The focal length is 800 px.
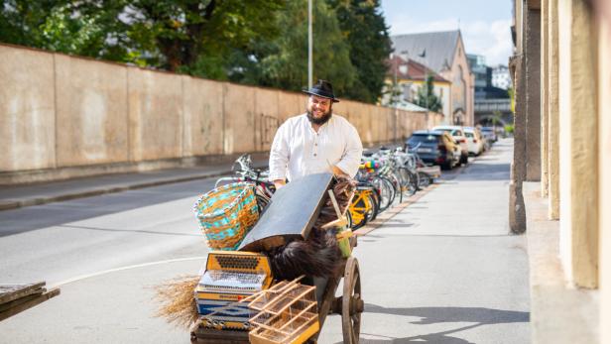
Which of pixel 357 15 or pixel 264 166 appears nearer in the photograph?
pixel 264 166

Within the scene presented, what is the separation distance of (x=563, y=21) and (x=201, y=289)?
8.68 feet

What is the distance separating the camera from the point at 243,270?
14.8 ft

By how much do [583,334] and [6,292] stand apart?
307cm

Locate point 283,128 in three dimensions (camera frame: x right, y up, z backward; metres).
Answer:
(-0.17, 0.34, -6.11)

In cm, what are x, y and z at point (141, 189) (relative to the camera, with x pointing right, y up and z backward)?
(-422, -46, -2045)

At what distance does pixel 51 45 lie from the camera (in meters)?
36.1

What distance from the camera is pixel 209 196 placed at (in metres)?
4.92

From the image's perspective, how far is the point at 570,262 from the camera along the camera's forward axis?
7.59ft

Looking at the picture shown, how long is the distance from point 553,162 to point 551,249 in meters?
1.26

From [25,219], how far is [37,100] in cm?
752

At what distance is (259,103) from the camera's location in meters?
36.2

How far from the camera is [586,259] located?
88.4 inches

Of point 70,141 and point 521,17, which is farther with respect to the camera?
point 70,141

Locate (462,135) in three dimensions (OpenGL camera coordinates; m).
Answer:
(7.36, 1.72, -37.22)

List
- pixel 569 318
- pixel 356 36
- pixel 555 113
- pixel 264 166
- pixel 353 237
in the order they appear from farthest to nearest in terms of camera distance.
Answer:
pixel 356 36 > pixel 264 166 > pixel 353 237 > pixel 555 113 > pixel 569 318

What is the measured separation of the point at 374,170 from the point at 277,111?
22.3 metres

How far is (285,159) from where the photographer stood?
20.0 ft

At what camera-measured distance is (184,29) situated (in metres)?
39.1

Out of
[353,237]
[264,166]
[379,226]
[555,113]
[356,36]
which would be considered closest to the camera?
[555,113]

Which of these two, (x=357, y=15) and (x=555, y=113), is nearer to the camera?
(x=555, y=113)

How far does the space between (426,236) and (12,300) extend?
8.08 metres

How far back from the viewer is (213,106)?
31359mm
